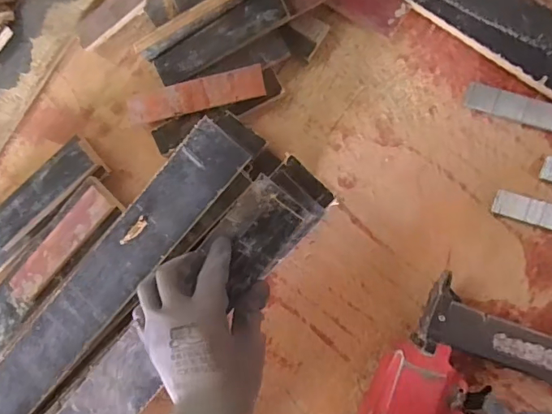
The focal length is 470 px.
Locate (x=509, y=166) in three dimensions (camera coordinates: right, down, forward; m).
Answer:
(0.260, -0.046, 0.543)

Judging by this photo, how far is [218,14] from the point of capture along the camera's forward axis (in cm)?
52.5

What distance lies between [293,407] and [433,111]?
0.381 meters

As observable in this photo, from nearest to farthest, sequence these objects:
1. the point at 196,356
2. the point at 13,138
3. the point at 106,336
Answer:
the point at 196,356, the point at 106,336, the point at 13,138

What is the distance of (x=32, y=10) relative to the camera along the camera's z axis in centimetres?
58.5

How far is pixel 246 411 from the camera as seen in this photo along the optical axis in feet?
1.247

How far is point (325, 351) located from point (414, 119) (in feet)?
0.947

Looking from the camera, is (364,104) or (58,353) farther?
(364,104)

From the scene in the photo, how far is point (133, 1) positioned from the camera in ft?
1.816

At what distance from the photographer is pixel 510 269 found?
0.541 meters

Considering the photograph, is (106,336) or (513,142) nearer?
(106,336)

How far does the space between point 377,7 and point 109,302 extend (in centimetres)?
44.7

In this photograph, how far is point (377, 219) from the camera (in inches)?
21.90

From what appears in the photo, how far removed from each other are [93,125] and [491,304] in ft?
1.695

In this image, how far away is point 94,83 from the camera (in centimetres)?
58.1

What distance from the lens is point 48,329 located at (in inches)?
19.35

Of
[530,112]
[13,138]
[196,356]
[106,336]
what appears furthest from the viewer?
[13,138]

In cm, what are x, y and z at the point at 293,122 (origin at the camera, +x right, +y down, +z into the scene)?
(2.0, -9.9, 55.4)

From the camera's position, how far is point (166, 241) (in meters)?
0.481

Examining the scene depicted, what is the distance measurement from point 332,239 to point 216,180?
163 mm

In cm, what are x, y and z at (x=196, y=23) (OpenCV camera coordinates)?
(-9.0, -20.8, 52.7)

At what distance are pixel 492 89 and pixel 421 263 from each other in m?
0.208

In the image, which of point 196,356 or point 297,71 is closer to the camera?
point 196,356
